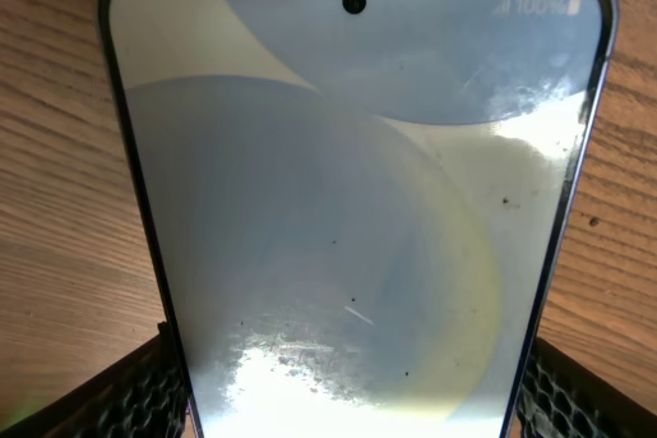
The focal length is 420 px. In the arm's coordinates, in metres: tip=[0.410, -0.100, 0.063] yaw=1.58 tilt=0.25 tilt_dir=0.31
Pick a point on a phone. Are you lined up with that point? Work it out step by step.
Phone: pixel (359, 111)
Going straight down, the gripper lands at: (354, 355)
Offset right in the image ≈ 0.002 m
Offset up in the image ≈ 0.058 m
Image right, in the arm's axes = (cos(yaw), sin(yaw)) = (cos(1.58), sin(1.58)) = (-0.009, 1.000)
Image up, in the arm's axes = (-sin(yaw), cos(yaw)) = (-1.000, -0.009)
Move = offset right × image right + offset up × image up = 0.002 × (-0.009, 1.000) + 0.058 × (-1.000, -0.009) = (-0.058, 0.001) m
New position = tip + move = (0.410, -0.100) + (-0.058, 0.001) = (0.352, -0.099) m
Distance to move = √((-0.058)² + 0.001²) = 0.058 m
Lined up (within 0.02 m)? 0.058 ≥ 0.02, so no
